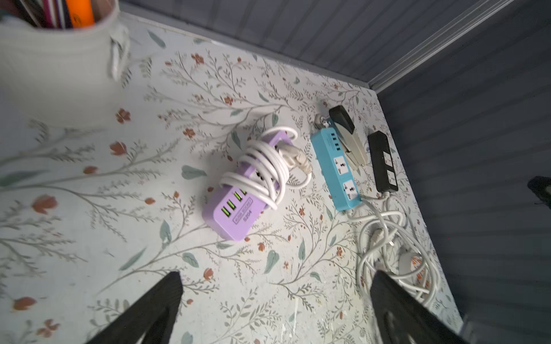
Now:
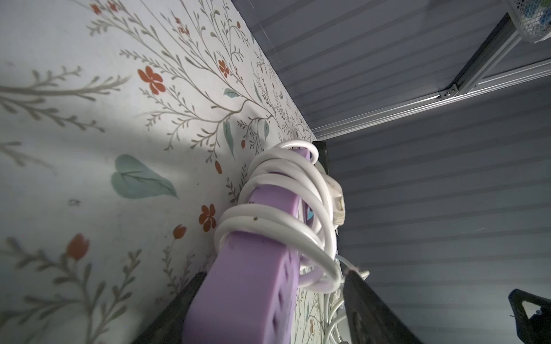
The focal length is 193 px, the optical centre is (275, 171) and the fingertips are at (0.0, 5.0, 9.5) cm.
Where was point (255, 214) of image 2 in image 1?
[224, 176]
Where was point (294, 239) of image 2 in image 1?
[236, 183]
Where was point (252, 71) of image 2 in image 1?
[256, 84]
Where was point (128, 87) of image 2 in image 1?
[181, 140]
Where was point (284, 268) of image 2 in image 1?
[232, 193]
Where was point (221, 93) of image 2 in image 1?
[228, 117]
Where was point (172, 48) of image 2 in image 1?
[195, 112]
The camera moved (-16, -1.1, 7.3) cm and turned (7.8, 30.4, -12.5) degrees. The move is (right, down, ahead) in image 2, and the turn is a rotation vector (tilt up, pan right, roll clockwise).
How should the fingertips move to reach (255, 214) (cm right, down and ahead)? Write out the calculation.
In image 1: (224, 176)
Lens distortion: small
With the camera's turn undone = (224, 176) rotated by (-7.8, -30.4, 12.5) degrees = (77, 180)
Parallax in x = 77 - 255 = -178 px
Pixels from centre = 77 - 275 = -198 px
Depth = (focal length * move right - pixels from centre * move ahead) / parallax = (193 * (-16) - (-198) * 7.3) / (-178) = (-3088 - (-1445.4)) / (-178) = -1642.6 / (-178) = 9.2 cm
Right of the camera ≈ -1.0 cm
Down from the camera ≈ 1.9 cm
From the fingertips = (right, down, depth) - fingertips = (-1.0, 1.9, 9.2) - (0.0, 5.0, 9.5) = (-1.0, -3.1, -0.3) cm
Would closing now pinch that exact spot? no
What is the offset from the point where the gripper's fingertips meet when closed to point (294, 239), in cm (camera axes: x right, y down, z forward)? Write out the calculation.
In image 1: (236, 183)
Lens distortion: small
With the camera's turn undone = (236, 183) rotated by (-7.8, -30.4, 12.5) degrees = (95, 193)
Parallax in x = 95 - 294 = -199 px
Pixels from centre = 95 - 275 = -180 px
Depth = (focal length * move right - pixels from centre * move ahead) / parallax = (193 * (-16) - (-180) * 7.3) / (-199) = (-3088 - (-1314)) / (-199) = -1774 / (-199) = 8.9 cm
Right of the camera ≈ 0.9 cm
Down from the camera ≈ 3.0 cm
From the fingertips = (right, down, depth) - fingertips = (0.9, 3.0, 8.9) - (0.0, 5.0, 9.5) = (0.9, -2.0, -0.6) cm
Would closing now pinch that exact spot? no
